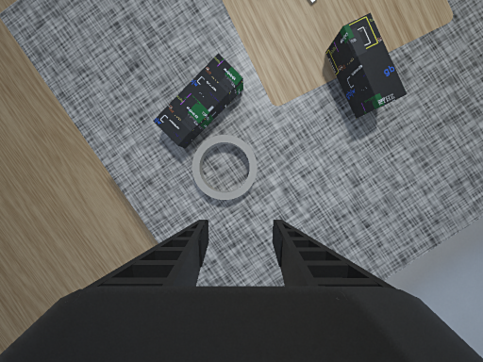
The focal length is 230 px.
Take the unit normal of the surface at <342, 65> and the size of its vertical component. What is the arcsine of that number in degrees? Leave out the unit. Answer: 0
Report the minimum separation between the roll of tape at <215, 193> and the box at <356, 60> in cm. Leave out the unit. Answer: 17
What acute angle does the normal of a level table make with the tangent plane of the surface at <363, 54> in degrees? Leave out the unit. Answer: 90
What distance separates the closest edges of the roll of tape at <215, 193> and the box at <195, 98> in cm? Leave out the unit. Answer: 2
